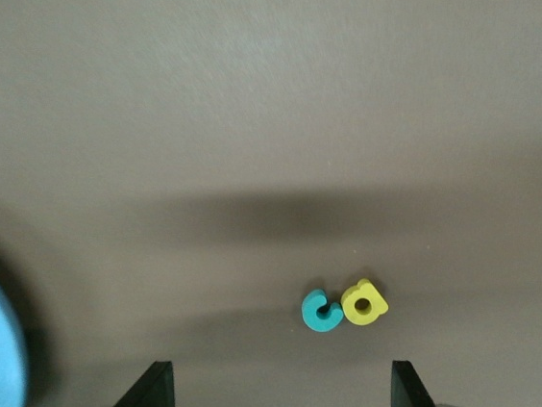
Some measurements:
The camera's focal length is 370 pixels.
(1) In the end effector's frame, where vertically is the blue plate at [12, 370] compared with the gripper's line of pointing? I need it in millimetres. Return JSON. Use signs: + is down.
Solution: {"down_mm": 16}
(2) How much lateral travel brings the tool tip in line with the blue plate? I need it in millimetres. Return JSON. Use signs: + is right.
Solution: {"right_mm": -146}
(3) Please estimate how far the blue plate lies ahead of the gripper tips along its pointing axis. I need it in millimetres. Return JSON.
Solution: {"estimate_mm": 30}
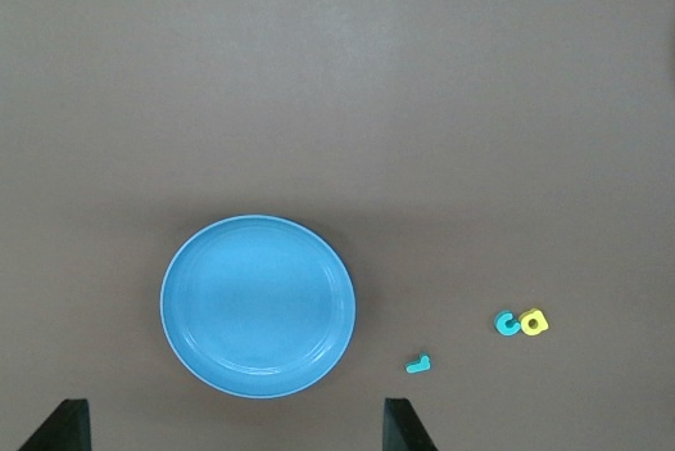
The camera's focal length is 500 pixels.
(4) Please estimate how far the blue plate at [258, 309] lies ahead of the gripper tips along its pointing axis. I need it in millimetres. Return JSON.
Solution: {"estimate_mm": 354}
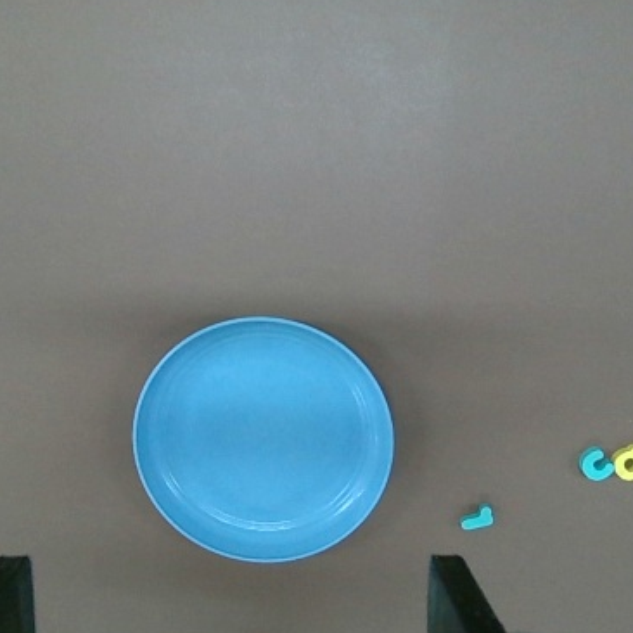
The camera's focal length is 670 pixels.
(5) Please estimate how far the blue plate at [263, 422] lies ahead of the gripper tips along its pointing axis. I need it in millimetres. Return JSON.
Solution: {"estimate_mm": 356}
